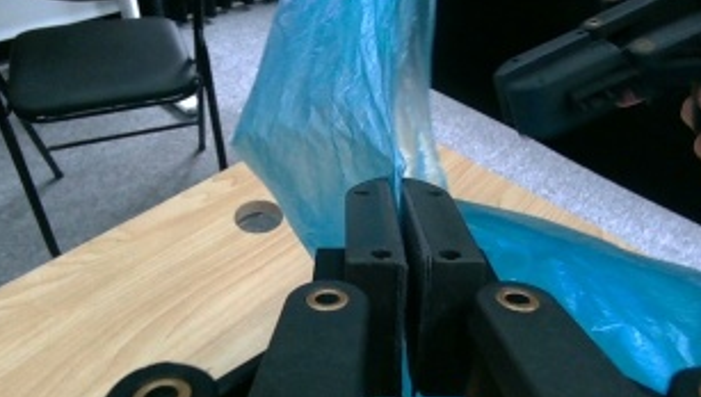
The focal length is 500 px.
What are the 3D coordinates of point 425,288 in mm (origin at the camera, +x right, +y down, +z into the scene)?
(12, 14, 78)

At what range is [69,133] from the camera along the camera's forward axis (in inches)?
62.61

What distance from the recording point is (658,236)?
1379mm

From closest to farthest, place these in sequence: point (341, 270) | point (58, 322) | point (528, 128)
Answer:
point (341, 270) → point (528, 128) → point (58, 322)

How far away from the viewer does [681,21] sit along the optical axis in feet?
0.58

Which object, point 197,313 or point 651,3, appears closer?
point 651,3

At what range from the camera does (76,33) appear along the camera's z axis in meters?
1.19

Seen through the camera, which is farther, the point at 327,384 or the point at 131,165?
the point at 131,165

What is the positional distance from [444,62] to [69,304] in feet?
4.53

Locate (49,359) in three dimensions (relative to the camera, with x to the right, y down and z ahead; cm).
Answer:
(-23.4, 12.5, 37.9)

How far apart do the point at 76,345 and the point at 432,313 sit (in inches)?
15.76

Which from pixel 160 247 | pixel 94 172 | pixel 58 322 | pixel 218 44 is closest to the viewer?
pixel 58 322

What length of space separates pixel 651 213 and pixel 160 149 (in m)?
1.51

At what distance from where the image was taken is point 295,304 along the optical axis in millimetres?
71

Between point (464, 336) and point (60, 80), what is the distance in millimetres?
1160

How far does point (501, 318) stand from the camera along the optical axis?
0.222 ft

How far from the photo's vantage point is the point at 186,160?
5.086 ft

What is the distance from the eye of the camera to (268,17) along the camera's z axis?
2.44 m

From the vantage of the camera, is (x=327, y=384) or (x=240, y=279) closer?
(x=327, y=384)

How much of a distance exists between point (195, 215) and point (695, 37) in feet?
1.46

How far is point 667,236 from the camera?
138.1cm

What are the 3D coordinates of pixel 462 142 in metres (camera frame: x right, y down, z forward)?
(0.374, -0.187, 1.666)

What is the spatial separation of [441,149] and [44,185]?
1.28 m
